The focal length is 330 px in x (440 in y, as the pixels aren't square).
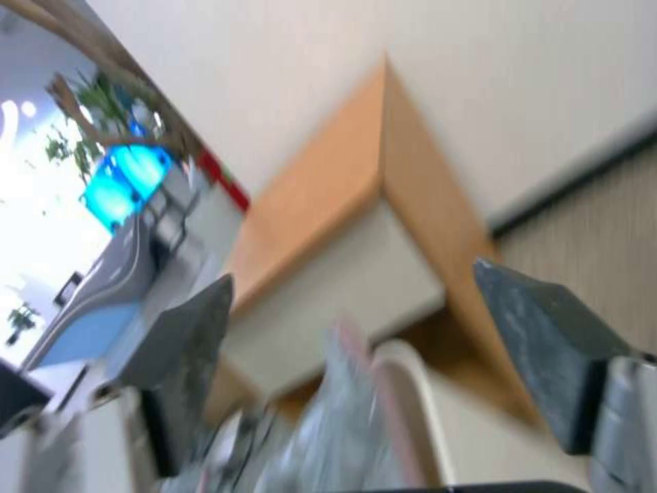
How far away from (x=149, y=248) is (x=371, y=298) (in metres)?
5.781

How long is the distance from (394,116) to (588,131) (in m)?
0.449

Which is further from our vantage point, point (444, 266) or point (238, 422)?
point (238, 422)

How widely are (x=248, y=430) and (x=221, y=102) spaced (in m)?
0.822

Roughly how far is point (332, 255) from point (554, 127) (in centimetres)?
53.1

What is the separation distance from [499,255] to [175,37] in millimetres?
784

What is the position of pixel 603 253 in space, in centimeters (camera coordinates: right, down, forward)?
(50.7, 0.5, 61.2)

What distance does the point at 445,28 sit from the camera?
594 millimetres

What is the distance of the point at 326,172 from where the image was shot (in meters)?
0.487

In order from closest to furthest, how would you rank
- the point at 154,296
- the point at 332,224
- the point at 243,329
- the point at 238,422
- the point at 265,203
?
1. the point at 332,224
2. the point at 243,329
3. the point at 265,203
4. the point at 238,422
5. the point at 154,296

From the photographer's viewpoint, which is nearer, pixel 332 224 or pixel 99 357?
pixel 332 224

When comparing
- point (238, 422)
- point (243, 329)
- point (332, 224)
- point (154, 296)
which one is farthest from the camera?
point (154, 296)

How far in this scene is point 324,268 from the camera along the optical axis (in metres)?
0.437

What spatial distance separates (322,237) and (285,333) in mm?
174

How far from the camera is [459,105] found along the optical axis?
659mm

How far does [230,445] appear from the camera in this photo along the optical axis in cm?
109.2

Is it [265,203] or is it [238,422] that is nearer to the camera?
[265,203]

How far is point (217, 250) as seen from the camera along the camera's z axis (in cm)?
125.9

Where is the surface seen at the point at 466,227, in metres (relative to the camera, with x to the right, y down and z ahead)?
(0.248, -0.029, 0.603)

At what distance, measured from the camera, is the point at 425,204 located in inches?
17.58

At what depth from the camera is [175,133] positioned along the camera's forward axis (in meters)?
1.209

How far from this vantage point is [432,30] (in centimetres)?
60.0

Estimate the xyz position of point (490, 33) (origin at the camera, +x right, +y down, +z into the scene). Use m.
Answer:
(0.286, -0.287, 0.589)
